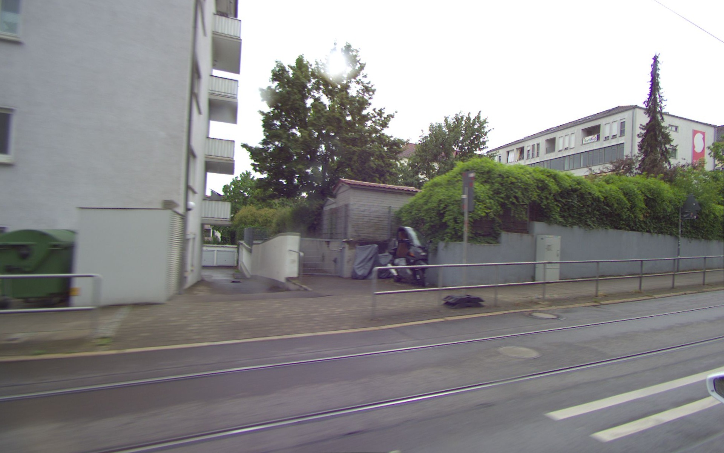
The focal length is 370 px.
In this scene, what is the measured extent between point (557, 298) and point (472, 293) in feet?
7.51

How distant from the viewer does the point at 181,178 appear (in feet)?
34.9

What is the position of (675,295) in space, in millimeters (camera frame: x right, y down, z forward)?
(8042, 1648, 9599)

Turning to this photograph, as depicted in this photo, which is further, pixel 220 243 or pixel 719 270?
pixel 220 243

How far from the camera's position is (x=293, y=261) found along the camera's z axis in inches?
499

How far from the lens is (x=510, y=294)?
909 cm

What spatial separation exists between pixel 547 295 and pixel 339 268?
6.96 m

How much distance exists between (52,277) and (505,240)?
1120cm

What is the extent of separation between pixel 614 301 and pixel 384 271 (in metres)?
6.91

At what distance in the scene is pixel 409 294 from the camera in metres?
8.83

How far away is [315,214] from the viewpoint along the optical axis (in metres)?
17.9

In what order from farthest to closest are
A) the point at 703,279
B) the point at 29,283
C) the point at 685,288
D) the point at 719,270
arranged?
the point at 719,270, the point at 703,279, the point at 685,288, the point at 29,283

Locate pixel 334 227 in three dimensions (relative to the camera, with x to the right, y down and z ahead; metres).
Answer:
(-1.22, -0.06, 14.97)

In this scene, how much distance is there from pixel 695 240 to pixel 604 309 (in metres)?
14.8

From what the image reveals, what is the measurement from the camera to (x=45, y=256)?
6960 mm

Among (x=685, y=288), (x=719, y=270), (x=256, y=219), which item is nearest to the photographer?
(x=685, y=288)

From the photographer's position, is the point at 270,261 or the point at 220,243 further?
the point at 220,243

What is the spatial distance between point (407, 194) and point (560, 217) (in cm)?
546

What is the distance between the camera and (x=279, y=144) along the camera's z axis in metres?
20.3

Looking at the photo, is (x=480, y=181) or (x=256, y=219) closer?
(x=480, y=181)

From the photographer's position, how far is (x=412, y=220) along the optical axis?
13.2 metres

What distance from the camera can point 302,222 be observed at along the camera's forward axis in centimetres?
1816

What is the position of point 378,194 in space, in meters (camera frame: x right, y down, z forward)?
(0.53, -1.29, 14.28)
